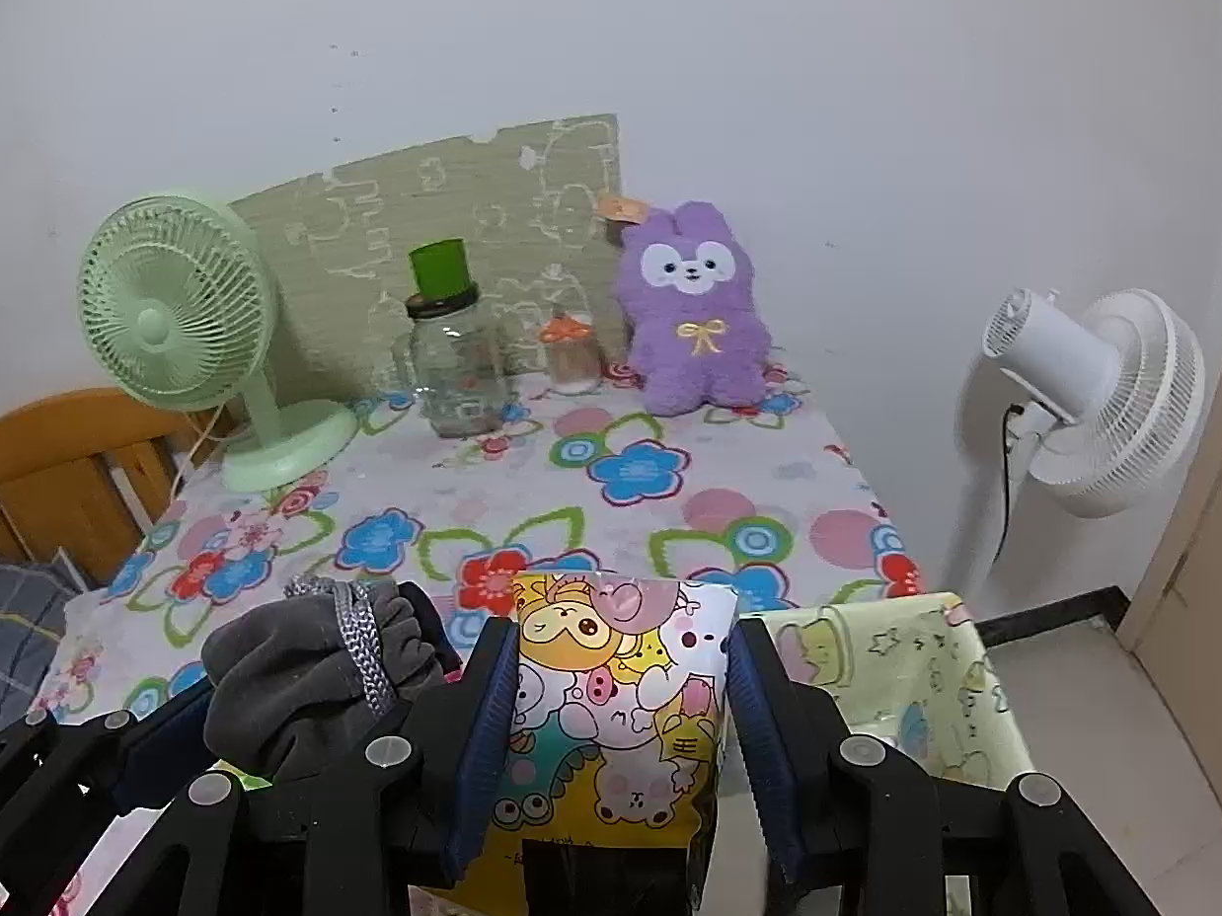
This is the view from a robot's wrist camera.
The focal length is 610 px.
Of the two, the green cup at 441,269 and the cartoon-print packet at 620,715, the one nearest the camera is the cartoon-print packet.
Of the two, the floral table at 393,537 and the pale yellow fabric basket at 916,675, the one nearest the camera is the pale yellow fabric basket.
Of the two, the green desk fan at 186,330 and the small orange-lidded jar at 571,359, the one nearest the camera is the green desk fan.
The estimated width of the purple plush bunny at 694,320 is 12.5 cm.
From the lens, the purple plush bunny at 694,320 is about 54.3 cm away.
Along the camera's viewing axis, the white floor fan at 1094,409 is 52.7 cm out.
